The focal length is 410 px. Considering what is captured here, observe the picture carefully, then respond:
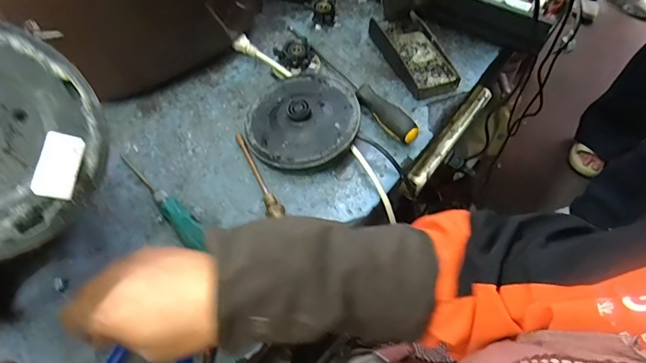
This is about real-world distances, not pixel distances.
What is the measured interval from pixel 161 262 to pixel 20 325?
0.211 meters

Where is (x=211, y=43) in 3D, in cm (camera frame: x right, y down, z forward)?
(-16.7, -20.8, 61.3)

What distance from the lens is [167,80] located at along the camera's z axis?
59.9 centimetres

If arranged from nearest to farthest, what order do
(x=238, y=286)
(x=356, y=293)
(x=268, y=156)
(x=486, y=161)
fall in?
(x=238, y=286) < (x=356, y=293) < (x=268, y=156) < (x=486, y=161)

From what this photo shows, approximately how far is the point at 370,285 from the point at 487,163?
1.326 meters

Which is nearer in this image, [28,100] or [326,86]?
[28,100]

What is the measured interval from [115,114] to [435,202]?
1.067m

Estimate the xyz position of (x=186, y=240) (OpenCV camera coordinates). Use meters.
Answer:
(-0.141, 0.062, 0.423)

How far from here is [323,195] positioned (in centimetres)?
48.5

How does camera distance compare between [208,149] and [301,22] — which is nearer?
[208,149]

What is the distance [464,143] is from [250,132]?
3.405 feet

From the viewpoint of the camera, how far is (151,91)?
0.589 metres

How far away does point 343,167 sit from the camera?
50.6cm

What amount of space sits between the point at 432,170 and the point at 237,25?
374 mm

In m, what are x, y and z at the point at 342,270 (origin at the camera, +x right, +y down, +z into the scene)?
(0.016, 0.072, 0.329)

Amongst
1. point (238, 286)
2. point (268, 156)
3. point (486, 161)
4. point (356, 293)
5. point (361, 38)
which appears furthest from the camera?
point (486, 161)

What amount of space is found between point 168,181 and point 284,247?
24.6 cm

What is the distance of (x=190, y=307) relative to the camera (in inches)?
11.61

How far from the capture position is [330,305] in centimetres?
31.7

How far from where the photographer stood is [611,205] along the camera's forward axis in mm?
1305

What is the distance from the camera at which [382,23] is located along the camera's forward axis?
64.7 cm

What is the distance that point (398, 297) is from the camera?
33.1 cm

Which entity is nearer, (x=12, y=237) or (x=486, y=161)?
(x=12, y=237)
